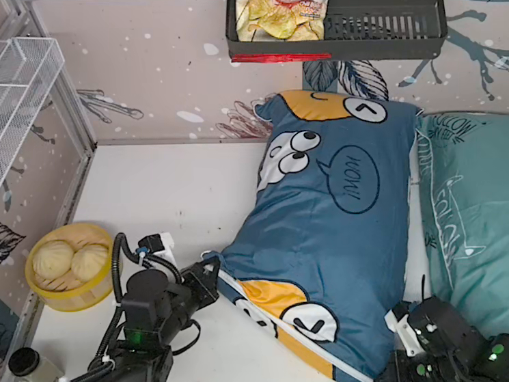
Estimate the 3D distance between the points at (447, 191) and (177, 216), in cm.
57.4
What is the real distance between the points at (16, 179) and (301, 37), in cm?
63.7
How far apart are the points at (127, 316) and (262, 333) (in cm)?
28.9
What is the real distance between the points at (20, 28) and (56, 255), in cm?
44.1
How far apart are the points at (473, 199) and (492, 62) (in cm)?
37.7
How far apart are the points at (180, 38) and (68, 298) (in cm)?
57.5
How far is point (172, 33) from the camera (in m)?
1.061
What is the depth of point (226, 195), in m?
1.134
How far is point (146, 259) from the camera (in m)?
0.775
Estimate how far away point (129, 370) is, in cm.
60.9
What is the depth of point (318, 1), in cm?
87.8
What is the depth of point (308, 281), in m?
0.844
